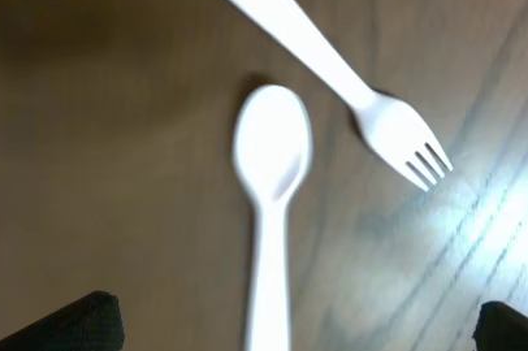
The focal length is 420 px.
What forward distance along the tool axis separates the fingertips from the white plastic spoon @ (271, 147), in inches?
Roughly 4.2 in ahead of the tips.
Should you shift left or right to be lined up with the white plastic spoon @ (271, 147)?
Left, I think.
